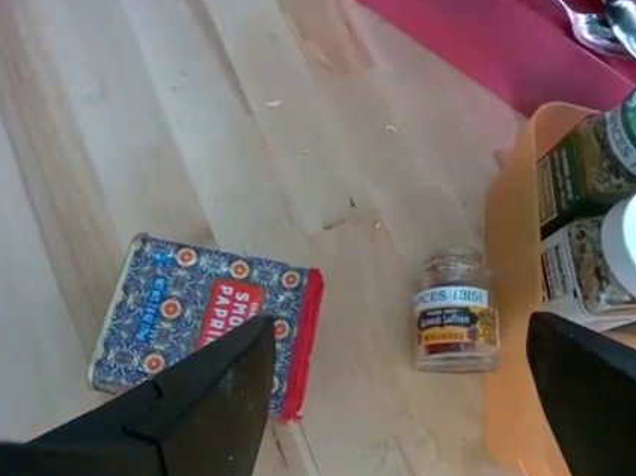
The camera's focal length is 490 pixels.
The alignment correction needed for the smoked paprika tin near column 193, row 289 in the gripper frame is 8.5 cm to the left and 2.8 cm down.
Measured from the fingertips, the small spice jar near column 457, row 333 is 12.2 cm away.
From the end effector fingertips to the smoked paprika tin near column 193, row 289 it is 12.8 cm.
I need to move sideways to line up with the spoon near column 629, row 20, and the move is 17.0 cm to the right.
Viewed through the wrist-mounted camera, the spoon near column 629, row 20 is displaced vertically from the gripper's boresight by 9.4 cm up.
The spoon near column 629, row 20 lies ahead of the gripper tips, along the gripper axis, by 28.5 cm.
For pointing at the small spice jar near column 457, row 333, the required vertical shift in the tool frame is down.
